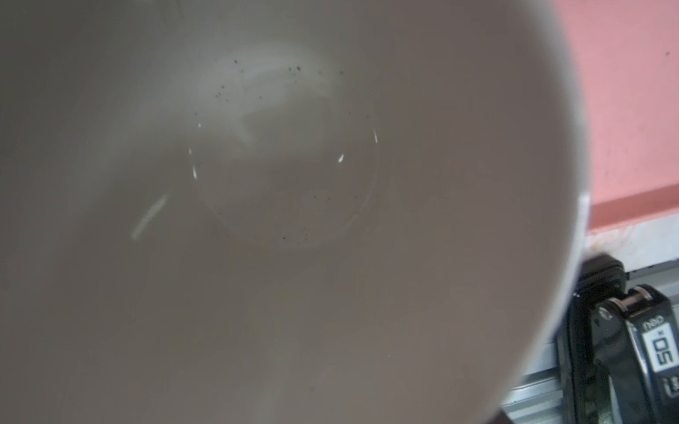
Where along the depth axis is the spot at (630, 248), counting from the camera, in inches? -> 6.1 in
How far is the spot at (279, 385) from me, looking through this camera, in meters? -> 0.070 m
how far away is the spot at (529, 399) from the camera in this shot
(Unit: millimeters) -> 184 mm
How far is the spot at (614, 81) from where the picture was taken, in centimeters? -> 11.9 cm
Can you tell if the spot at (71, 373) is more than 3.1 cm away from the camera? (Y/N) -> Y
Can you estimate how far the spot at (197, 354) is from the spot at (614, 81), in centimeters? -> 18.1 cm
